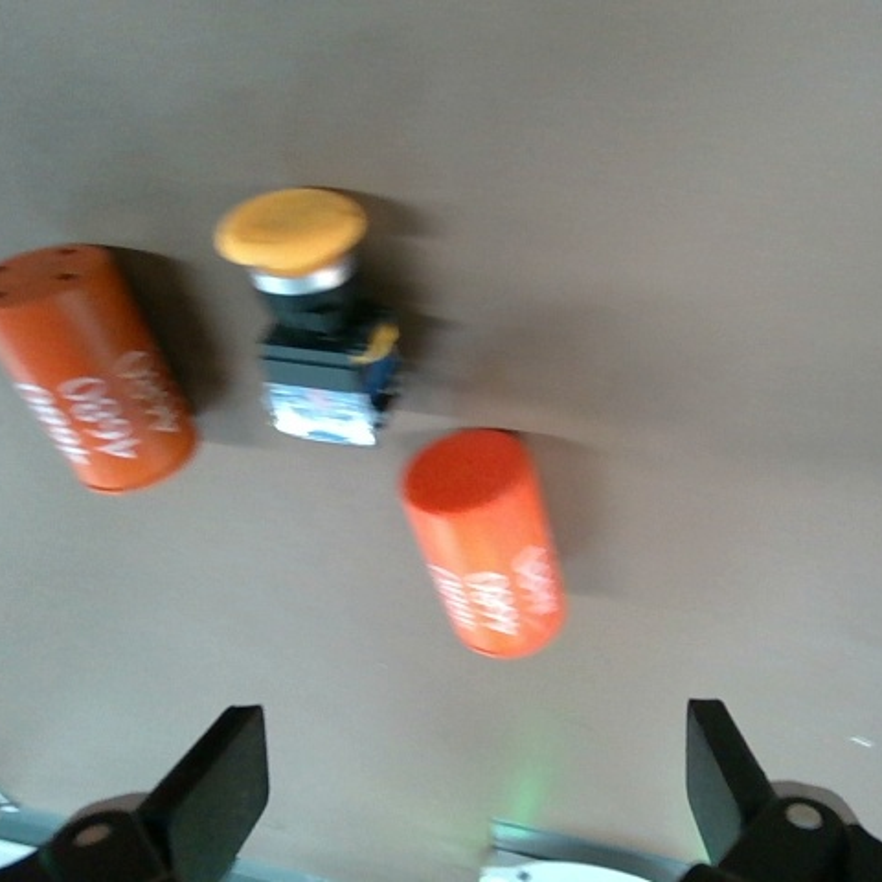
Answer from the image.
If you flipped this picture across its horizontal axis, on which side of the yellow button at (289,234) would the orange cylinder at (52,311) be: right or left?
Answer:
Left
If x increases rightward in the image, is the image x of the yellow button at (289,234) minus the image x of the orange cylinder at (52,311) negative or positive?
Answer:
Positive
